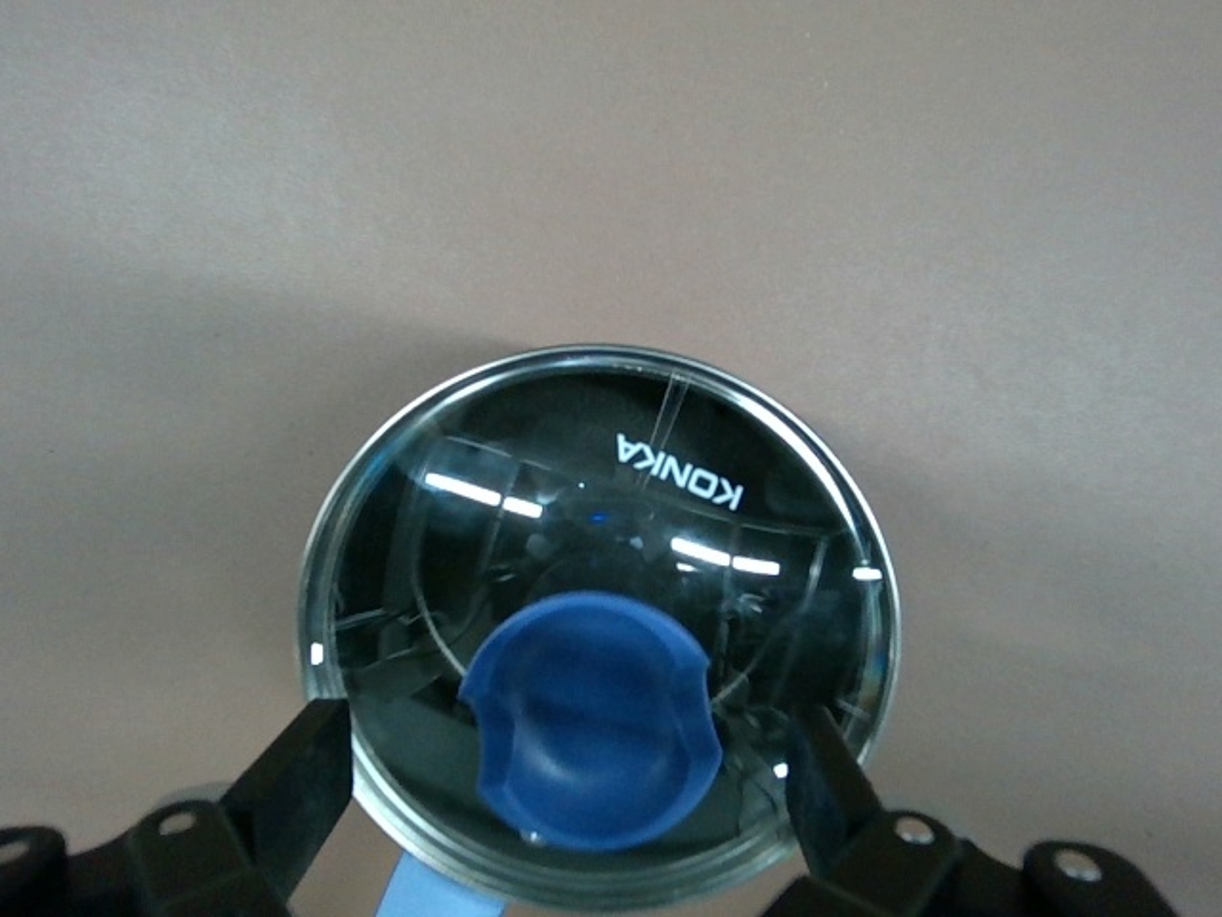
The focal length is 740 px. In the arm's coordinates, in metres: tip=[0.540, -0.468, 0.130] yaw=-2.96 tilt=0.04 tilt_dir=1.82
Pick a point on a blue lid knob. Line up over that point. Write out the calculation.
Blue lid knob: pixel (594, 721)
Where the gripper would land: (570, 743)
Gap right in the image: about 0.005 m
Gap up in the image: about 0.005 m
Image right, in the arm's axes = (cos(yaw), sin(yaw)) = (cos(-2.96), sin(-2.96)) = (-0.984, -0.181)
Image up, in the arm's axes = (-sin(yaw), cos(yaw)) = (0.181, -0.984)
Move = gap right * image right + gap up * image up = 0.005 * (-0.984, -0.181) + 0.005 * (0.181, -0.984) = (-0.004, -0.006) m
New position = tip + move = (0.540, -0.468) + (-0.004, -0.006) = (0.536, -0.474) m
Distance to move = sqrt((-0.004)^2 + (-0.006)^2) = 0.007 m
Already lined up (within 0.02 m)? 0.007 < 0.02, so yes
